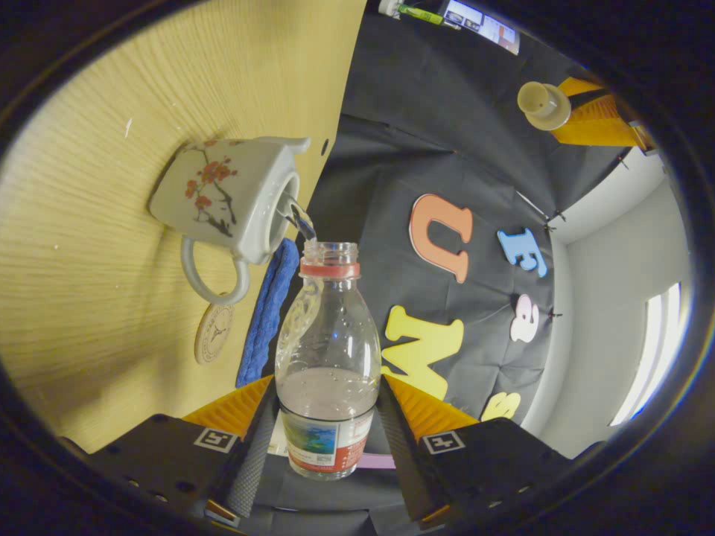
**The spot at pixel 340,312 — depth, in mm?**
111 millimeters

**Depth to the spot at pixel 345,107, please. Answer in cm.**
81.2 centimeters

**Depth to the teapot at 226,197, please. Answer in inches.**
3.0 inches

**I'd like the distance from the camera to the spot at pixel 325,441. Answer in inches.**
4.0 inches

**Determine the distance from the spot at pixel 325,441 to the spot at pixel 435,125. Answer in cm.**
117.1 centimeters

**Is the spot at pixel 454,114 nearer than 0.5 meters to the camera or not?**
no

